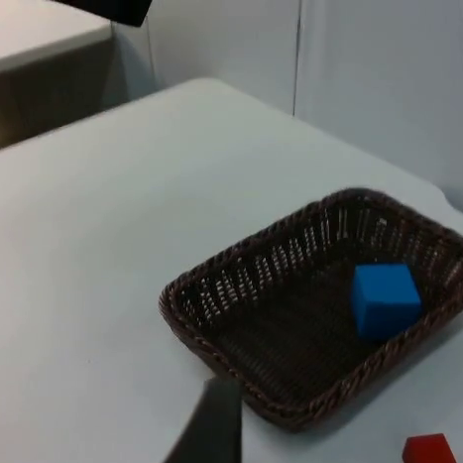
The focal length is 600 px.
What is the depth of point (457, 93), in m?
0.72
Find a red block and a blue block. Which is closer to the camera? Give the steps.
Red block: pixel (427, 458), depth ≈ 46.5 cm
Blue block: pixel (385, 298), depth ≈ 54.4 cm
Compare the depths: 46.5 < 54.4
Closer to the camera: red block
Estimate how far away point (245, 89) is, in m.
1.01
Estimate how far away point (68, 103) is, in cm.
155.9
